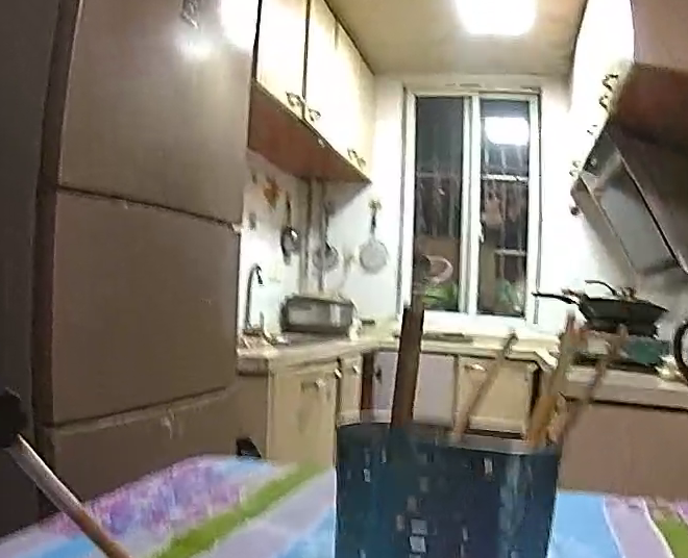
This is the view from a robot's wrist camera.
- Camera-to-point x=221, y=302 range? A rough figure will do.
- approximately 130 centimetres
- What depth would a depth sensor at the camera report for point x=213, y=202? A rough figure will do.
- approximately 126 centimetres
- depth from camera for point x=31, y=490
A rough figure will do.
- approximately 86 centimetres
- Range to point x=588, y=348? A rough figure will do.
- approximately 212 centimetres
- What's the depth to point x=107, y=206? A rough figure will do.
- approximately 96 centimetres
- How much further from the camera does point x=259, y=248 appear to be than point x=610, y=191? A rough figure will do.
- approximately 52 centimetres
